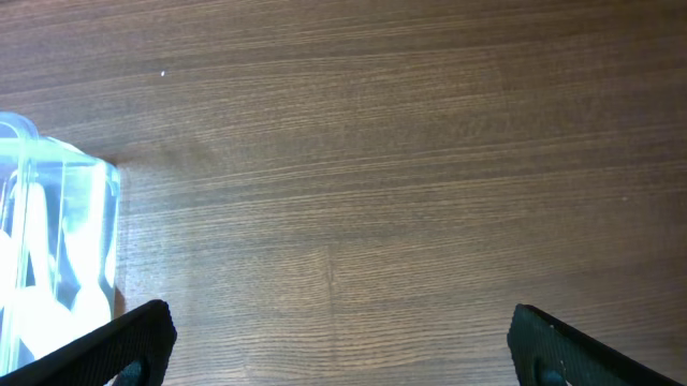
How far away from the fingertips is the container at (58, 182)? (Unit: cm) roughly 33.2 centimeters
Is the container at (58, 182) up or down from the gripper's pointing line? down
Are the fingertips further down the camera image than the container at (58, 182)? yes
